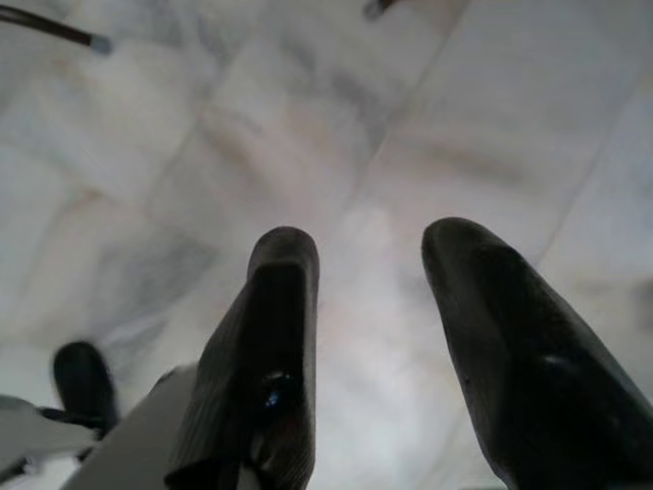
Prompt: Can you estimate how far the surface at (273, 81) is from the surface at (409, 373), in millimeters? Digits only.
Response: 511

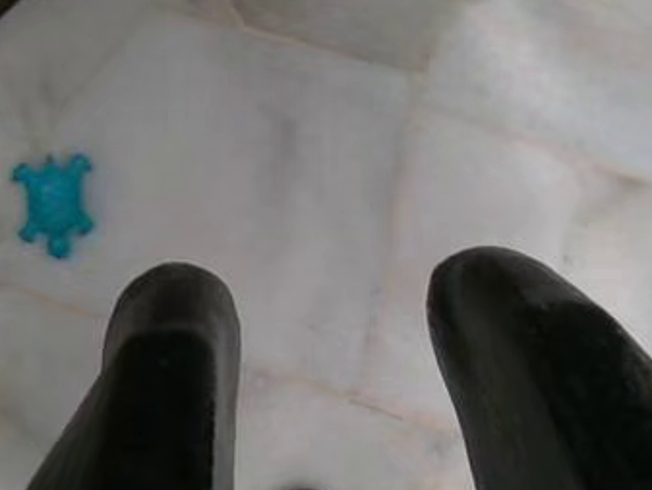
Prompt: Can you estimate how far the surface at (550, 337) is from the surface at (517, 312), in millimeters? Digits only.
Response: 7

